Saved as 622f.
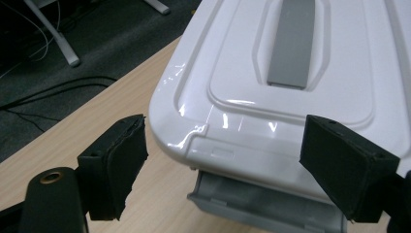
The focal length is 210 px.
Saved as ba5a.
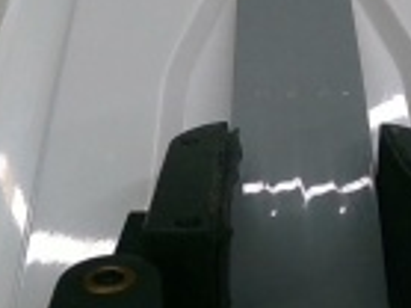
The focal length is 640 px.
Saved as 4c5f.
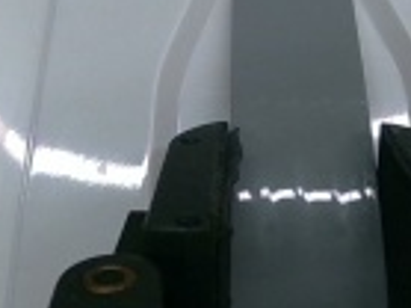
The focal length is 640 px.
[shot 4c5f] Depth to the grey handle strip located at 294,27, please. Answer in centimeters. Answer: 11.7 cm
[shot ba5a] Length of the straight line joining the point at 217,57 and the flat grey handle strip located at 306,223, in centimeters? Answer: 8.2 cm
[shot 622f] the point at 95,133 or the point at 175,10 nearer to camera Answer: the point at 95,133
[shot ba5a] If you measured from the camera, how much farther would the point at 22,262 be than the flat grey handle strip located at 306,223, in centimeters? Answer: 4.5 cm
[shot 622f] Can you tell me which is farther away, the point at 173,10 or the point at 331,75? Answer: the point at 173,10
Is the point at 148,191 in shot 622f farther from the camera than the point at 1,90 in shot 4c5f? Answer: yes
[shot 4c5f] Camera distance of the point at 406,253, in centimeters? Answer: 8.3 cm
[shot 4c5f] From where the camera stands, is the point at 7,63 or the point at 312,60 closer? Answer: the point at 312,60
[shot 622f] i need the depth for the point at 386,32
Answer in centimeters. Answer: 16.2 cm
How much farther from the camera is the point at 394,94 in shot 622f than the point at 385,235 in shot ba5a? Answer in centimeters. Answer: 3.4 cm
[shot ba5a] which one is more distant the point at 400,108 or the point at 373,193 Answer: the point at 400,108
